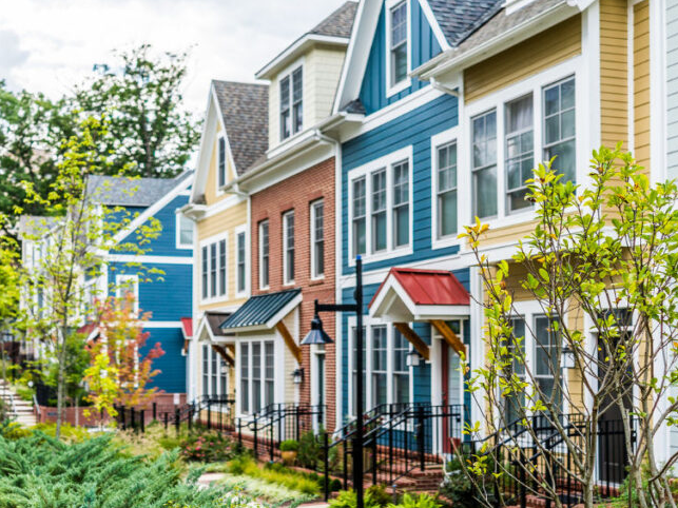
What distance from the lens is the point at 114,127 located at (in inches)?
2350

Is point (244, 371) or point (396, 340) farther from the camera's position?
point (244, 371)

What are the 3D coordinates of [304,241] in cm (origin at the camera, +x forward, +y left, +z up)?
(2401, 76, 27)

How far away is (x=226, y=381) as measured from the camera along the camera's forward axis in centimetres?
3031

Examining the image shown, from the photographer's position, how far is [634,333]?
624 cm

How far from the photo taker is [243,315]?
2644 centimetres

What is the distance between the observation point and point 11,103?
186 ft

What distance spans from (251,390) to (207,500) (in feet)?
52.2

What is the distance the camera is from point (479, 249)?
15.8m

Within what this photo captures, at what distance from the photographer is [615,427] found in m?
14.5

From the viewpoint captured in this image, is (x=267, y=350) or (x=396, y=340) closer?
(x=396, y=340)

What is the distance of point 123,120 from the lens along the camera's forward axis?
2346 inches

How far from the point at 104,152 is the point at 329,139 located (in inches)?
1538

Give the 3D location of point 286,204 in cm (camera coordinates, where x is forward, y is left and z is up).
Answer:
(2514, 121, 113)

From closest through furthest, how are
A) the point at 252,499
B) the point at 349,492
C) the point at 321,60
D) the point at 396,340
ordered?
1. the point at 252,499
2. the point at 349,492
3. the point at 396,340
4. the point at 321,60

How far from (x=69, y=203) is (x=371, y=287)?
599cm

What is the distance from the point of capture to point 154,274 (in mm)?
39650

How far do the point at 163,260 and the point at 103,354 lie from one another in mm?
20368

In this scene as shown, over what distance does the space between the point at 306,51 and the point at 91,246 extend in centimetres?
637

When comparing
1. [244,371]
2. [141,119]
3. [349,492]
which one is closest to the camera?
[349,492]

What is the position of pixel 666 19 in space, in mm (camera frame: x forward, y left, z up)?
(12999, -3879, 2775)

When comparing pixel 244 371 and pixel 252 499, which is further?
pixel 244 371

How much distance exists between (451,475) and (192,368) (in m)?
21.4
